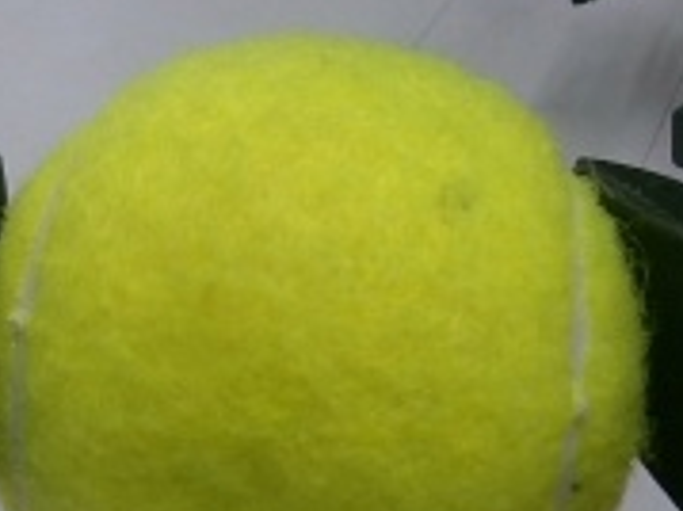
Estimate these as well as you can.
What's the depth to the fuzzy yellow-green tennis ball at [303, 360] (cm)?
7.1
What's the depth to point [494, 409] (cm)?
7.6
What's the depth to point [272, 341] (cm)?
7.1
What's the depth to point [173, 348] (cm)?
7.2
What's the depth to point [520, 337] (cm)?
7.8
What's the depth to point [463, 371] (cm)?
7.5
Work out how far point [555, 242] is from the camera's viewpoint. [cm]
8.4
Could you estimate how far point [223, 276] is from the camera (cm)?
7.2
